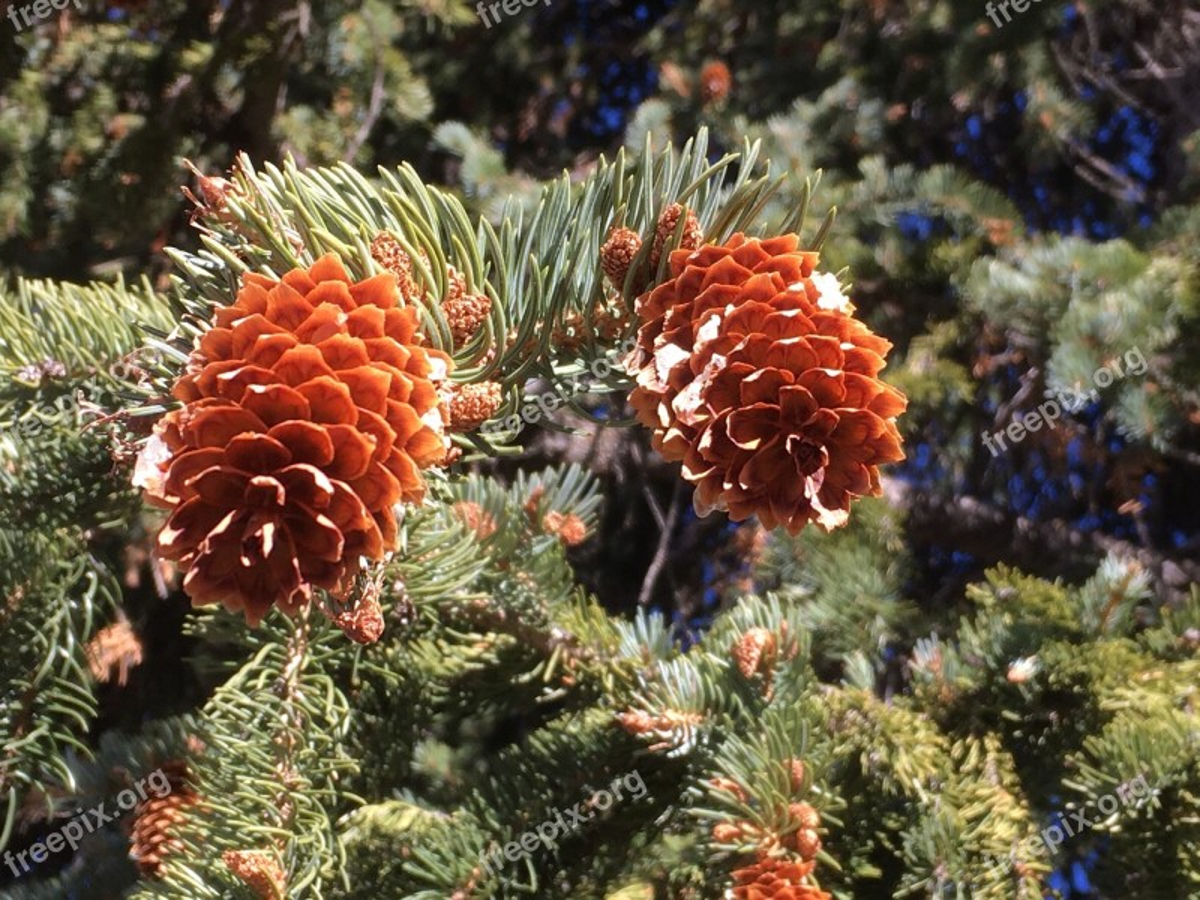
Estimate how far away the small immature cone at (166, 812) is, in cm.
33.4
